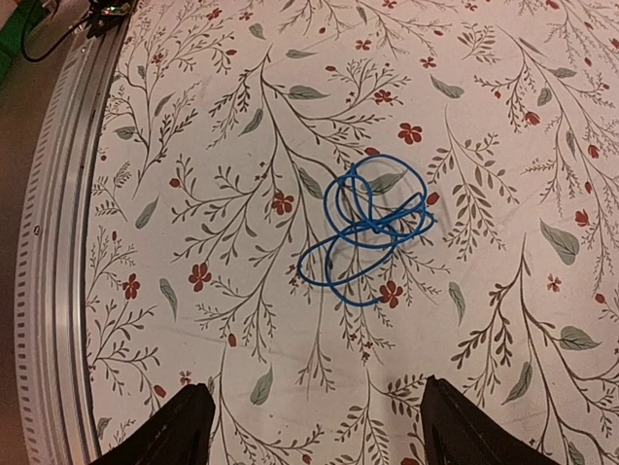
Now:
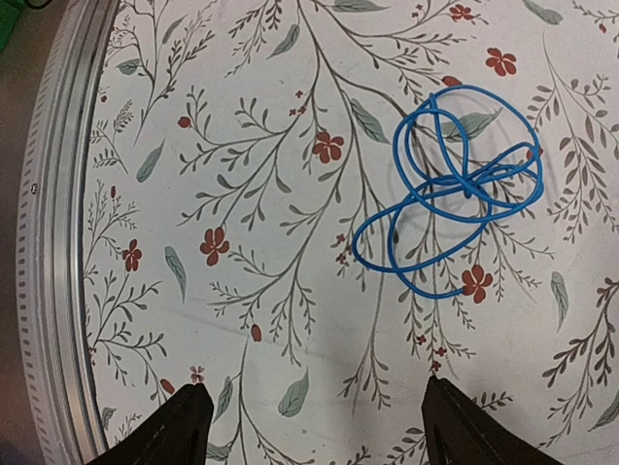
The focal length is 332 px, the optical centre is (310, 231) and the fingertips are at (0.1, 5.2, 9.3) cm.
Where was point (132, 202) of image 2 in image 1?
[131, 244]
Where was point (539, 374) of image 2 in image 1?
[448, 358]
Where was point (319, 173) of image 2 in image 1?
[276, 222]
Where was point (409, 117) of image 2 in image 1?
[337, 180]
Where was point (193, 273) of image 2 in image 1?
[183, 298]
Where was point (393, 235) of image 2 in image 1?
[329, 263]
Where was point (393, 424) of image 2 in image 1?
[338, 404]
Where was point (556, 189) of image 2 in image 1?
[449, 223]
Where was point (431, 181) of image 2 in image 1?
[355, 224]
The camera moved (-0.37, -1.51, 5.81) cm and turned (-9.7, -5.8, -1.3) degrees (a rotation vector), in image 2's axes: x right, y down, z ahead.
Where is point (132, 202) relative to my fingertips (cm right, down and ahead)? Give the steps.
Same point in image 1: (131, 244)
Lens distortion: too large to triangulate
Depth ≈ 18.5 cm
Right of the camera ≈ -11.0 cm
Down from the camera ≈ -1.7 cm
Offset = (right, down, depth) - fingertips = (-11.0, -1.7, 18.5) - (0.1, 5.2, 9.3) = (-11.1, -6.9, 9.2) cm
Between the fingers? no
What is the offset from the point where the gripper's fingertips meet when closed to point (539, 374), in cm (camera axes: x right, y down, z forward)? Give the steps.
Same point in image 1: (448, 358)
Lens distortion: too large to triangulate
Depth ≈ 10.7 cm
Right of the camera ≈ 9.6 cm
Down from the camera ≈ 6.0 cm
Offset = (right, down, depth) - fingertips = (9.6, 6.0, 10.7) - (0.1, 5.2, 9.3) = (9.5, 0.8, 1.4) cm
Between the fingers? no
